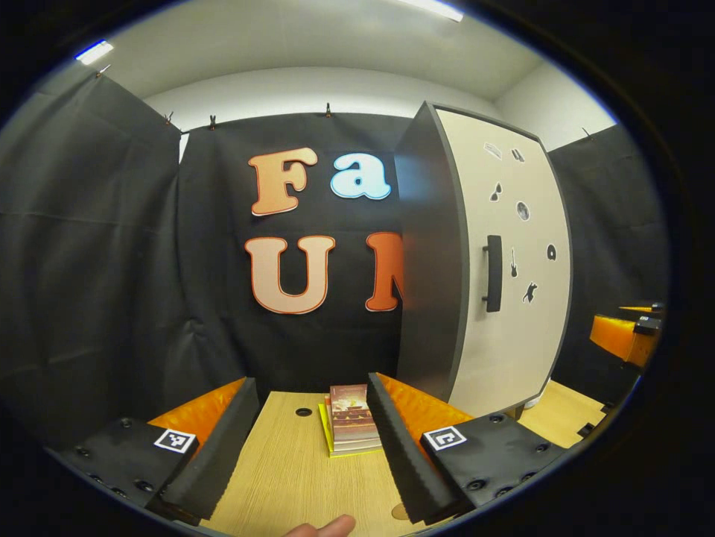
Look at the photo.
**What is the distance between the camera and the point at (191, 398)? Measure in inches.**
About 23.7 in

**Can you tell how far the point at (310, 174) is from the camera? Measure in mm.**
About 862 mm

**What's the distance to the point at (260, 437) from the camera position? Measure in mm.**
About 479 mm

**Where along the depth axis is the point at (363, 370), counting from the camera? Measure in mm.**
About 839 mm

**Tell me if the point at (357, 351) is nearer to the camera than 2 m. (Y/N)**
Y

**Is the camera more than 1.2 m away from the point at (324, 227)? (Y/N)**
N

